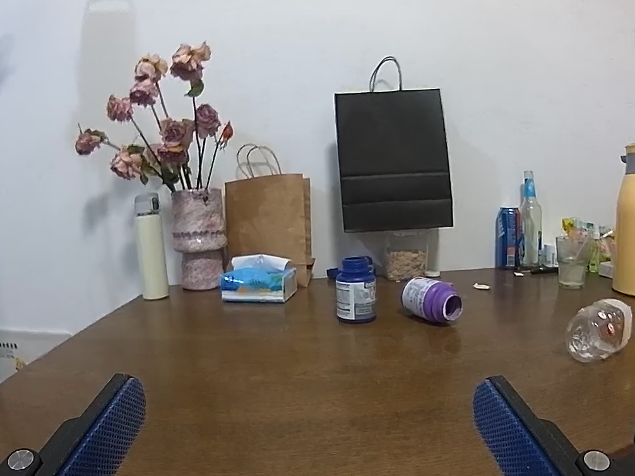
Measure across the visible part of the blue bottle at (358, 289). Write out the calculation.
Physical span ≈ 6.5 cm
Edge pixels: (335, 289), (375, 289)
Span in pixels = 375 - 335 = 40 px
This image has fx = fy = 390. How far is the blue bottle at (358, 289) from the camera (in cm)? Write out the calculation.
Distance from the camera = focal length · physical span / span in pixels = 390 · 6.5 / 40 = 63.4 cm
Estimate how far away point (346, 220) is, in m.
0.904
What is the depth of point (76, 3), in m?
0.957
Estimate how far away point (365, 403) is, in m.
0.366
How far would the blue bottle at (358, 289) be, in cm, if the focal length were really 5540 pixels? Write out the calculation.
Distance from the camera = focal length · physical span / span in pixels = 5540 · 6.5 / 40 = 900.2 cm
